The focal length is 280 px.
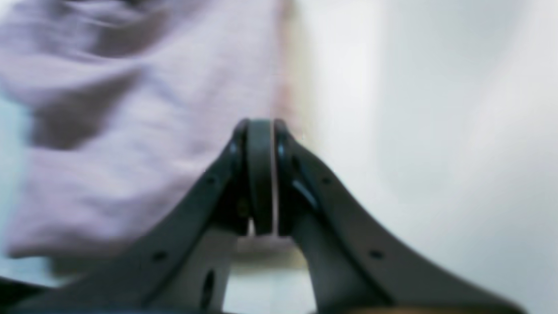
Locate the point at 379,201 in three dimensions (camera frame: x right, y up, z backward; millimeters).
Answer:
(76, -34, -212)

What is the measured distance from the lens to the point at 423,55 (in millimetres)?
235

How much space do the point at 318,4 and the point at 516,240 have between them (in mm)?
248

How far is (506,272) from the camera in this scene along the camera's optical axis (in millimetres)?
213

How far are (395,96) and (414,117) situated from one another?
22 millimetres

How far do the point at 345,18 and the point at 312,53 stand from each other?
4.4 cm

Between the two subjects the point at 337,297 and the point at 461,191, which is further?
the point at 461,191

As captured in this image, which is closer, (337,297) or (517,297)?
(337,297)

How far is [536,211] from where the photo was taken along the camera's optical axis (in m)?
0.222

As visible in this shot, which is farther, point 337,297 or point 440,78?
point 440,78

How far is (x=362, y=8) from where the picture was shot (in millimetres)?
239

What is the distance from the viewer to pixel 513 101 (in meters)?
0.234

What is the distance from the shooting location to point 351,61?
0.750 ft

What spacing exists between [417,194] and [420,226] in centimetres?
2.4

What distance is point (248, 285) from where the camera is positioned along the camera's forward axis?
0.638 ft

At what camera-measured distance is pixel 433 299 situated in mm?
47

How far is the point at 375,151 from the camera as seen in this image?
0.714 ft

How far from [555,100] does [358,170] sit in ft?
0.603

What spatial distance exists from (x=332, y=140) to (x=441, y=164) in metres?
0.089

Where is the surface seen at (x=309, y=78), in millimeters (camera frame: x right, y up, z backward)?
(24, 63, -223)

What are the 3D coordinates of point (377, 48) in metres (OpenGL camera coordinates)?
(0.082, 0.090, -0.233)
